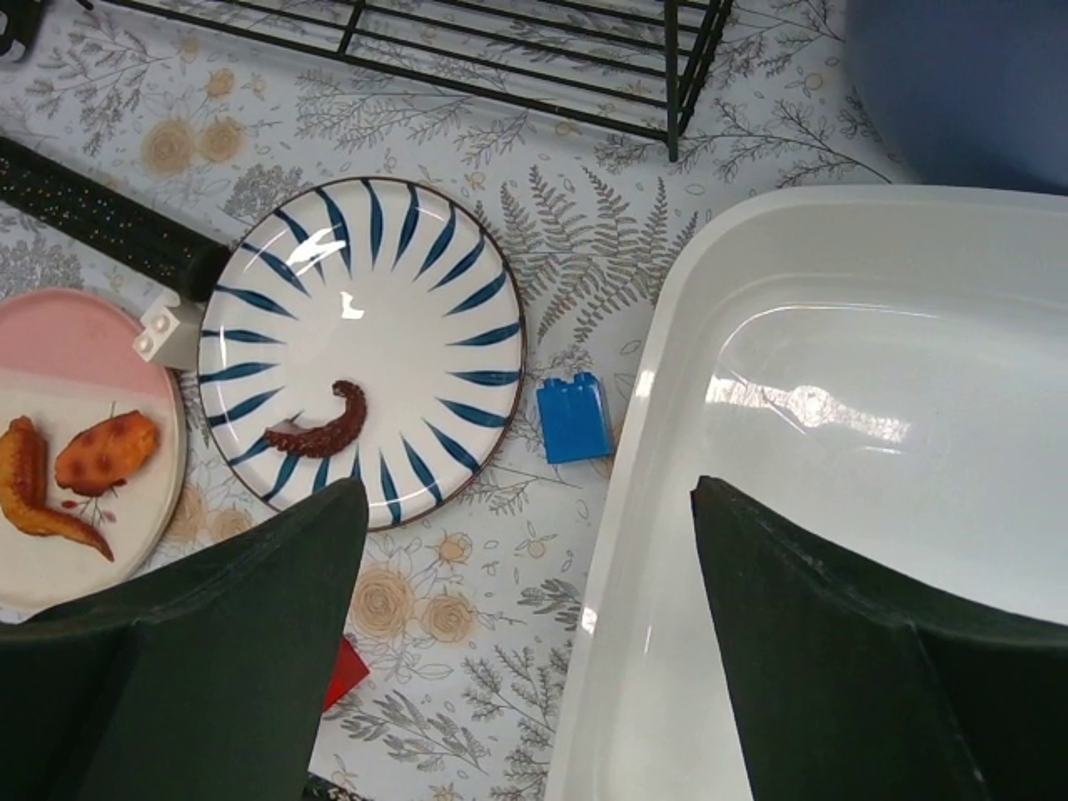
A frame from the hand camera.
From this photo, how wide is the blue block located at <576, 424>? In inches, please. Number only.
1.3
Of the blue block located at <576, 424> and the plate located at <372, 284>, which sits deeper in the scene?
plate
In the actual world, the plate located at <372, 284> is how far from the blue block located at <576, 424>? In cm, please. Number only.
15.1
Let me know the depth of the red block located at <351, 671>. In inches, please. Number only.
14.2
